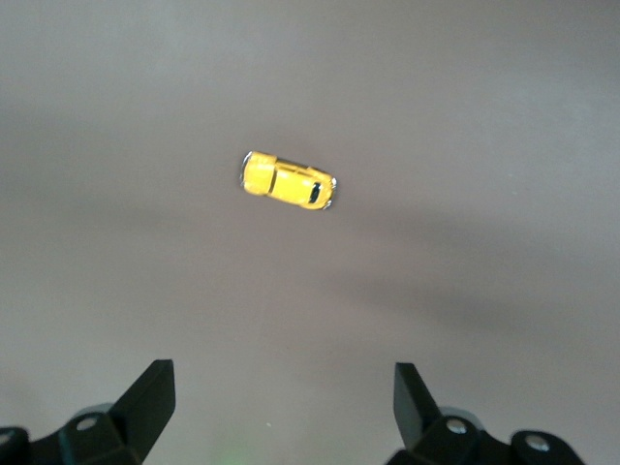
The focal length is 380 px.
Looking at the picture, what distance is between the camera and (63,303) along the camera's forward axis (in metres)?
0.516

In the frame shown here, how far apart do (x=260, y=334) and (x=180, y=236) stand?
171mm

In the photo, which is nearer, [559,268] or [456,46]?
[456,46]

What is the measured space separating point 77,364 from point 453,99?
2.052 feet

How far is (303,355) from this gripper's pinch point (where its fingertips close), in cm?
38.0

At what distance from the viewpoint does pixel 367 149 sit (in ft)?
1.448

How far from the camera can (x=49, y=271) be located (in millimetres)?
502

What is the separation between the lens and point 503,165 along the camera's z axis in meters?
0.440

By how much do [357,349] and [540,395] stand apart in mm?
274

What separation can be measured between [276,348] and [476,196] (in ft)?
1.087

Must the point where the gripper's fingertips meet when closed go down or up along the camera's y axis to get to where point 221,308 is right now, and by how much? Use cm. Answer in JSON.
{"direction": "down", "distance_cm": 4.2}

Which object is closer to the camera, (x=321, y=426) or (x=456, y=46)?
(x=456, y=46)

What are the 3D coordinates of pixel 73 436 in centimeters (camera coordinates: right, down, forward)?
(-6.6, 5.5, 10.2)

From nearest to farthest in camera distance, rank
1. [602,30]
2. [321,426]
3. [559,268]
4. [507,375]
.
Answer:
[602,30] → [559,268] → [507,375] → [321,426]

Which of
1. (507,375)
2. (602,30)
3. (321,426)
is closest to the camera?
(602,30)

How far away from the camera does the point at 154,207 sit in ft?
1.544

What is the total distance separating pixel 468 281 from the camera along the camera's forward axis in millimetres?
486

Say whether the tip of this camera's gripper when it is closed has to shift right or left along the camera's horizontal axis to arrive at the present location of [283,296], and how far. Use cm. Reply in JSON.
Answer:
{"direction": "left", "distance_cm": 2.8}

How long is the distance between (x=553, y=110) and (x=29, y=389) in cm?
80.9

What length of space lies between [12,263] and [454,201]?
1.920ft

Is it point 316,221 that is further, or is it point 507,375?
point 507,375

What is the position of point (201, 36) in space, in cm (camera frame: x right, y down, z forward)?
(-12.3, -21.8, 40.9)

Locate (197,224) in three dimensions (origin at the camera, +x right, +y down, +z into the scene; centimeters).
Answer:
(-14.6, -1.2, 47.6)

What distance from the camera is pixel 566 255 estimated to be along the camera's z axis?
471 millimetres

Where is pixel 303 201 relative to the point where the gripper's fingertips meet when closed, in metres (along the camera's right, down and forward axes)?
(0.001, -0.097, 0.265)

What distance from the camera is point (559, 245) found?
1.533 feet

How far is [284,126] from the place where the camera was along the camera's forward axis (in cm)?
43.7
